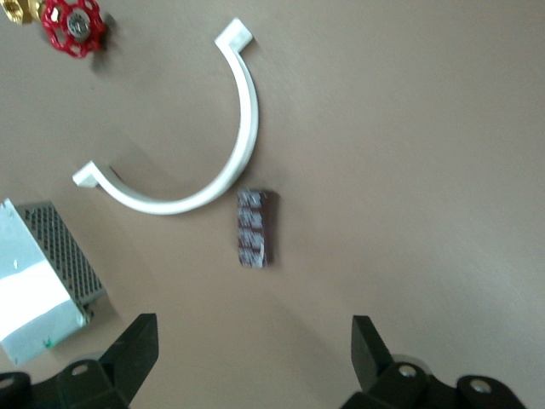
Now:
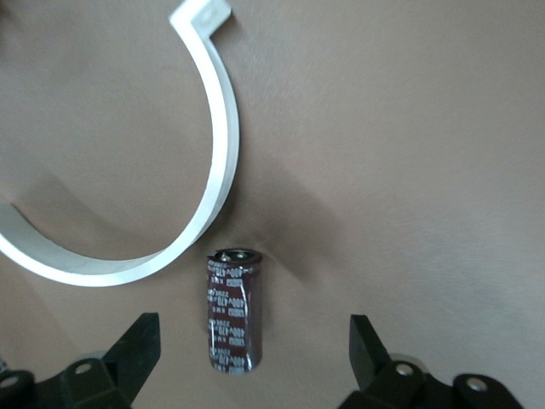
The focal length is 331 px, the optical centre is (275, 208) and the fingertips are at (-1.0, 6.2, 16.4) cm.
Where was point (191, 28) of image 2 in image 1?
[228, 47]
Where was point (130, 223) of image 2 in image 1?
[183, 175]
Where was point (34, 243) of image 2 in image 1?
[120, 185]
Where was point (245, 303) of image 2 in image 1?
[263, 219]
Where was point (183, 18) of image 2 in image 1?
[223, 41]
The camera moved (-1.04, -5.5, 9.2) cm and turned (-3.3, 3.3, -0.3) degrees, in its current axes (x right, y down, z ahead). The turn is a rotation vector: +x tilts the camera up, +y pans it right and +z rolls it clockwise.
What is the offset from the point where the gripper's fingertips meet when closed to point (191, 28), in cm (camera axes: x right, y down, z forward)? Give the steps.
Same point in image 1: (228, 47)
Lens distortion: small
With the camera's turn undone = (228, 47) rotated by (3.3, -3.3, 0.3) degrees = (208, 21)
Parallax in x = 208 - 191 = 17 px
Pixels from centre = 208 - 275 = -67 px
Depth = (focal length × move right - pixels from centre × move ahead) / parallax = (331 × (-1.04) - (-67) × 9.2) / 17 = (-344.24 - (-616.4)) / 17 = 272.16 / 17 = 16.0 cm
Right of the camera = (x - centre x) × depth / focal length = (191 - 275) × 16.0 / 331 = -4.1 cm
Down from the camera = (y - centre y) × depth / focal length = (28 - 208) × 16.0 / 331 = -8.7 cm
Offset = (right, down, depth) - fingertips = (-4.1, -8.7, 16.0) - (-1.0, 6.2, 16.4) = (-3.1, -14.9, -0.4) cm
Would the fingertips close on that exact spot? no
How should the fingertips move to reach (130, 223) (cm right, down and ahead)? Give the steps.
Same point in image 1: (183, 175)
Lens distortion: small
With the camera's turn undone = (183, 175) rotated by (3.3, -3.3, 0.3) degrees = (162, 154)
Parallax in y = 154 - 223 = -69 px
Pixels from centre = 154 - 208 = -54 px
Depth = (focal length × move down - pixels from centre × move ahead) / parallax = (331 × (-5.5) - (-54) × 9.2) / (-69) = (-1820.5 - (-496.8)) / (-69) = -1323.7 / (-69) = 19.2 cm
Right of the camera = (x - centre x) × depth / focal length = (130 - 275) × 19.2 / 331 = -8.4 cm
Down from the camera = (y - centre y) × depth / focal length = (223 - 208) × 19.2 / 331 = 0.9 cm
Offset = (right, down, depth) - fingertips = (-8.4, 0.9, 19.2) - (-1.0, 6.2, 16.4) = (-7.4, -5.3, 2.8) cm
Would the fingertips close on that exact spot? no
